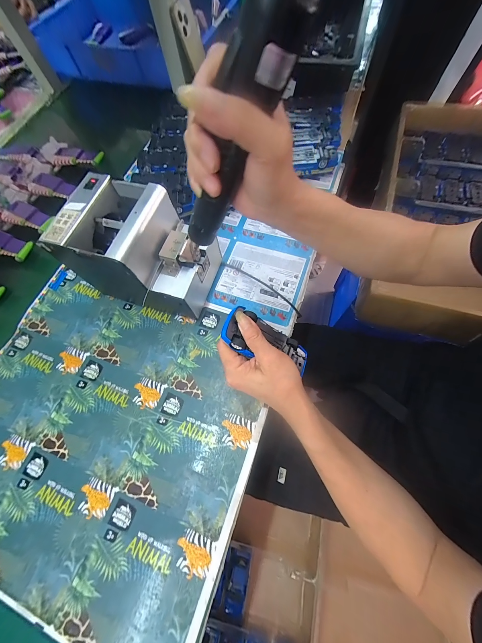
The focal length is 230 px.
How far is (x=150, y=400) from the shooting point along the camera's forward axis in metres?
0.34

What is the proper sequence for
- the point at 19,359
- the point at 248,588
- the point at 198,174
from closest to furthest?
the point at 198,174 → the point at 19,359 → the point at 248,588

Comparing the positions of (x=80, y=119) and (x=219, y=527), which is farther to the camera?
(x=80, y=119)

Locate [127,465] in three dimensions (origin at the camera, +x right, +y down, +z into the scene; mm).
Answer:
(-153, 195, 314)

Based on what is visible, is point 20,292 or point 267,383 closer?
point 267,383

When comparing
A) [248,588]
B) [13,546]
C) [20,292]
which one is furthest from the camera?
[248,588]

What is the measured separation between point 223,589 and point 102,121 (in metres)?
1.41

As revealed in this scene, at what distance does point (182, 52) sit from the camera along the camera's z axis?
0.53 meters

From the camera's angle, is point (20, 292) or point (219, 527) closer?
point (219, 527)

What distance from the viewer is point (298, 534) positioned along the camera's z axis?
600 mm

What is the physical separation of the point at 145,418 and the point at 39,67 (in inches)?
40.63

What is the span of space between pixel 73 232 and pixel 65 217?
0.99 inches

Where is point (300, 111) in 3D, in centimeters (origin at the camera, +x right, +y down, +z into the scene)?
(12.8, -45.2, 50.0)

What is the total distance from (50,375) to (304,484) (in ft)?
1.58

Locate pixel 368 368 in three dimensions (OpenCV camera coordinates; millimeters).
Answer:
(246, 90, 446)

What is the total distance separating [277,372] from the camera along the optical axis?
0.845 feet

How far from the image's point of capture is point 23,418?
348 mm

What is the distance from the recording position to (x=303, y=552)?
57.2cm

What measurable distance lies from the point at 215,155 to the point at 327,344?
0.42 meters

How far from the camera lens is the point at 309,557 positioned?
55.5cm

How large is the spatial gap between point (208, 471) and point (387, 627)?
65.8cm

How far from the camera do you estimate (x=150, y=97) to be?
0.70 m

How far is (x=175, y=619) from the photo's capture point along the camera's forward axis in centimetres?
25.4
